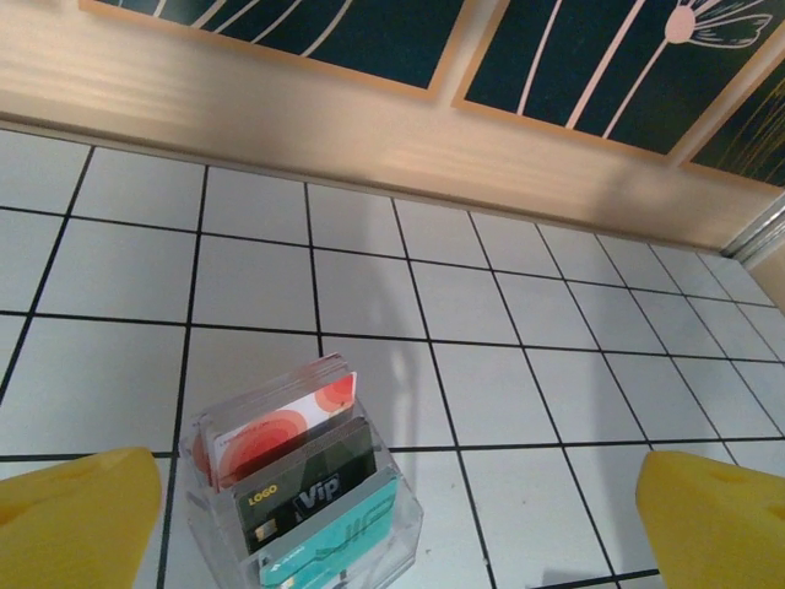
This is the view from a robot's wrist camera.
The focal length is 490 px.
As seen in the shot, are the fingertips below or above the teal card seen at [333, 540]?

Above

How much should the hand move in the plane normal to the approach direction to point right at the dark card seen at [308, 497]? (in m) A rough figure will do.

0.05 to the left, 0.14 down

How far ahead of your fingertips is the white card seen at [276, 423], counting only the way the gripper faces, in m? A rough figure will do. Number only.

0.13

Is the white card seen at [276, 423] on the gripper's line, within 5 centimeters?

Nope

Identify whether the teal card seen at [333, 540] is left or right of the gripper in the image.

left

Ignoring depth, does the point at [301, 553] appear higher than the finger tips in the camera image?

Nope

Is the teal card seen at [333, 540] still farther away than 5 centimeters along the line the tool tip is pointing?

Yep

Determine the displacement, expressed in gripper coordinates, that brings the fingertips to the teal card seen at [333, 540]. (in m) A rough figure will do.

0.03 to the left, 0.16 down, 0.10 forward

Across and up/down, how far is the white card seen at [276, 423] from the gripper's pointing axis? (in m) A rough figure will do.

0.06 to the left, 0.10 down

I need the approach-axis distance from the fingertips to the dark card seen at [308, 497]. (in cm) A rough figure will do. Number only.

12

